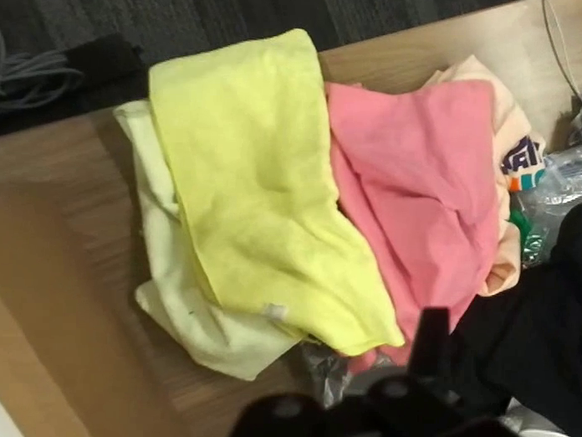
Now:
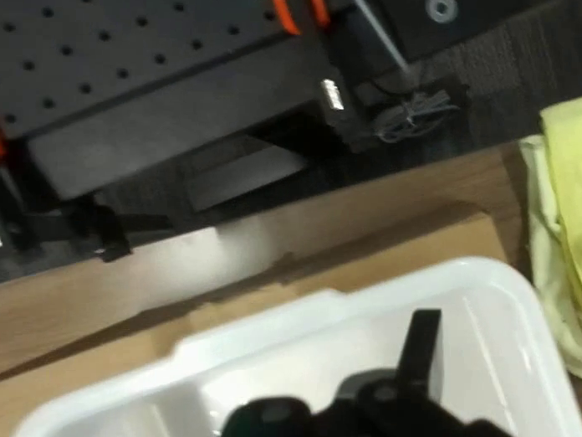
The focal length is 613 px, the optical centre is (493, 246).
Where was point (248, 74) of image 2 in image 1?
out of view
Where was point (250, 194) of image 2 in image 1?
out of view
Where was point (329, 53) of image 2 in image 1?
out of view
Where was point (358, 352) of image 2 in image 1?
out of view
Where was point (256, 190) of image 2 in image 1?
out of view
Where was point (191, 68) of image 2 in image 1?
out of view
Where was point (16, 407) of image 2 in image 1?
out of view
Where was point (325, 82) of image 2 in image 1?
out of view
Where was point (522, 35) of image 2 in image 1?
out of view
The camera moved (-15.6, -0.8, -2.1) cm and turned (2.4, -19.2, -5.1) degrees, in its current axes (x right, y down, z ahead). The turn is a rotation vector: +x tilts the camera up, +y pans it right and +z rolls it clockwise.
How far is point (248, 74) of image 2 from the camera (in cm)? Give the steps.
In image 1: out of view, so can't triangulate
Depth by eye ≈ 41.5 cm
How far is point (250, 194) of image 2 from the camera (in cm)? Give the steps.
In image 1: out of view, so can't triangulate
Depth by eye ≈ 135.5 cm
